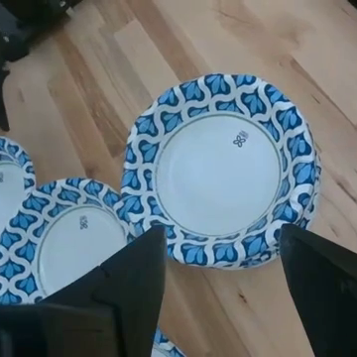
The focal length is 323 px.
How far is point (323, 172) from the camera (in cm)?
34.9
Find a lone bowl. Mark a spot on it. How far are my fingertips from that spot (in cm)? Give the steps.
Where the fingertips would meet: pixel (222, 234), depth ≈ 10.9 cm
Lone bowl: pixel (215, 170), depth ≈ 34.2 cm
Ahead = object depth - fingertip depth = 34.2 - 10.9 = 23.3 cm
Right of the fingertips ≈ 1.5 cm
Down from the fingertips ≈ -2.9 cm
Distance = √(ahead² + right² + down²) = √(23.3² + 1.5² + (-2.9)²) = 23.5 cm
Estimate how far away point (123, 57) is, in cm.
47.1
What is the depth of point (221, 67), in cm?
42.0
